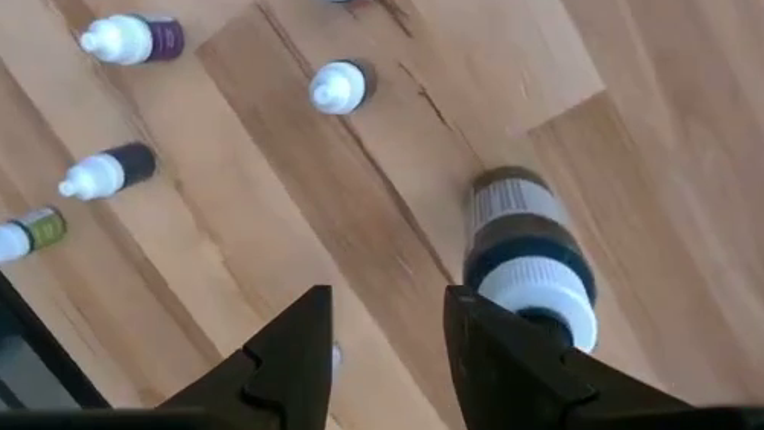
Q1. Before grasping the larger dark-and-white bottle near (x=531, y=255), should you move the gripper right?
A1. Yes

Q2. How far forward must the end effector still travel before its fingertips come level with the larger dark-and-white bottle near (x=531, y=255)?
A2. Along the tool axis, the larger dark-and-white bottle near (x=531, y=255) sits beyond the tool tip by 19 mm.

